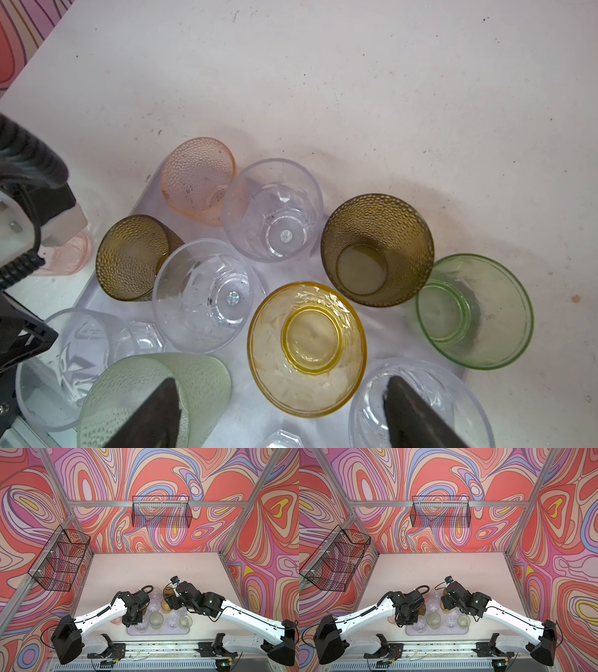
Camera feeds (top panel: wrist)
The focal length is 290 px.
Question: Approach-axis distance from fingertips to the amber-yellow faceted tumbler located at (308, 347), please.
(A) 8.0 inches
(B) 5.5 inches
Answer: B

Question: Can you confirm the amber-yellow faceted tumbler located at (308, 347) lies to the right of the end effector?
(A) No
(B) Yes
Answer: B

